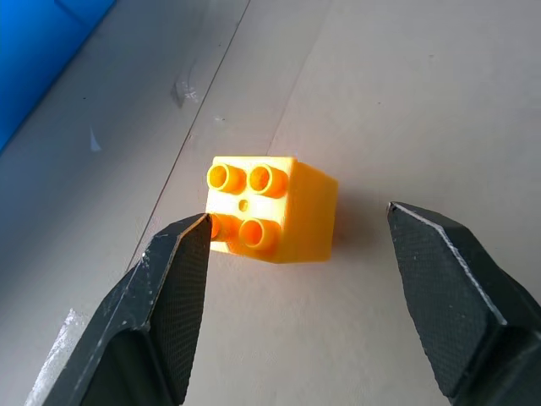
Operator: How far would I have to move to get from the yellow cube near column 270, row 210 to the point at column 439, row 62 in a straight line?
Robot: 84 mm
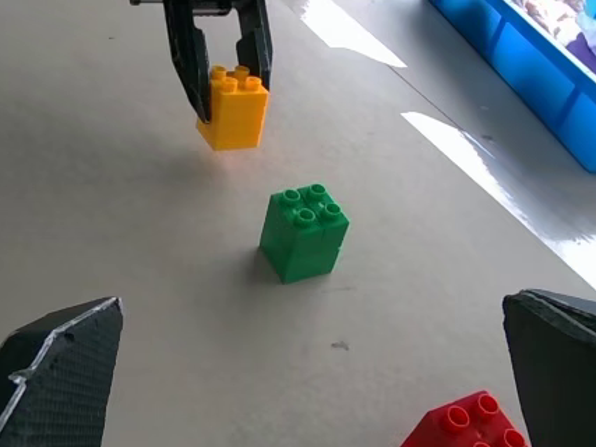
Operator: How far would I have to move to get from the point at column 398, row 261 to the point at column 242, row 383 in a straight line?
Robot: 118 mm
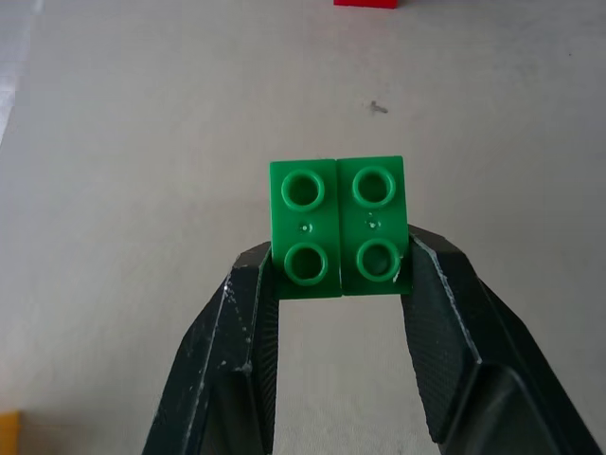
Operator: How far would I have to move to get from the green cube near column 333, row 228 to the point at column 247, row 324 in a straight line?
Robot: 33 mm
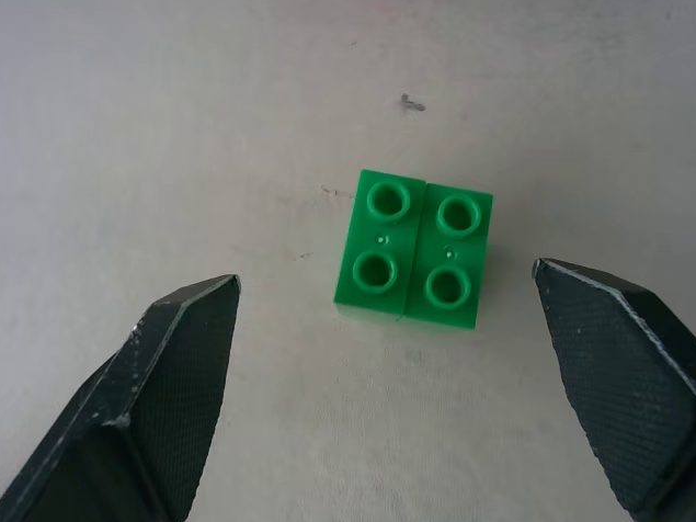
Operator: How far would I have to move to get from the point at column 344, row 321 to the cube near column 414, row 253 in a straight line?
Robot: 32 mm
